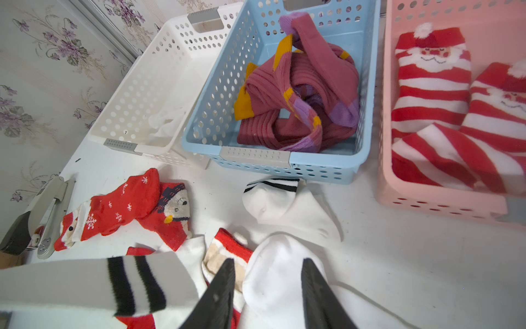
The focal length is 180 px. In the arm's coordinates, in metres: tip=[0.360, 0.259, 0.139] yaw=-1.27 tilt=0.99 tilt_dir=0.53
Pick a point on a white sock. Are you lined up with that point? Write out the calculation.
White sock: at (291, 208)
Where the gripper would land if it went straight down: (304, 268)
Gap right in the image ≈ -0.005 m
Gap up in the image ≈ 0.057 m
Image right, in the arm's axes = (cos(yaw), sin(yaw)) = (cos(-1.27), sin(-1.27)) = (0.296, -0.955)
Image up, in the arm's axes = (-sin(yaw), cos(yaw)) = (0.955, 0.296)
Move = gap right × image right + gap up × image up = -0.005 × (0.296, -0.955) + 0.057 × (0.955, 0.296) = (0.053, 0.022) m
New position = tip + move = (0.360, 0.259) + (0.053, 0.022) = (0.413, 0.281) m
Distance to move = √(0.053² + 0.022²) = 0.057 m
Lined up (within 0.02 m)? 0.057 ≥ 0.02, so no
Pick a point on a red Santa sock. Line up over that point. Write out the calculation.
Red Santa sock: at (433, 57)
Where the gripper would land if it went straight down: (304, 268)
Gap right in the image ≈ 0.189 m
Gap up in the image ≈ 0.226 m
Image right, in the arm's axes = (cos(yaw), sin(yaw)) = (cos(-1.27), sin(-1.27)) = (0.296, -0.955)
Image up, in the arm's axes = (-sin(yaw), cos(yaw)) = (0.955, 0.296)
Move = gap right × image right + gap up × image up = 0.189 × (0.296, -0.955) + 0.226 × (0.955, 0.296) = (0.272, -0.114) m
New position = tip + move = (0.360, 0.259) + (0.272, -0.114) = (0.632, 0.145) m
Distance to move = √(0.272² + (-0.114)²) = 0.295 m
Lined up to begin with (within 0.02 m)? 0.295 ≥ 0.02, so no
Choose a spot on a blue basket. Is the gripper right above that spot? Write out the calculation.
Blue basket: at (346, 19)
Where the gripper would land if it went straight down: (304, 268)
Gap right in the image ≈ 0.106 m
Gap up in the image ≈ 0.351 m
Image right, in the arm's axes = (cos(yaw), sin(yaw)) = (cos(-1.27), sin(-1.27)) = (0.296, -0.955)
Image up, in the arm's axes = (-sin(yaw), cos(yaw)) = (0.955, 0.296)
Move = gap right × image right + gap up × image up = 0.106 × (0.296, -0.955) + 0.351 × (0.955, 0.296) = (0.367, 0.003) m
New position = tip + move = (0.360, 0.259) + (0.367, 0.003) = (0.727, 0.262) m
Distance to move = √(0.367² + 0.003²) = 0.367 m
Lined up (within 0.02 m)? 0.367 ≥ 0.02, so no
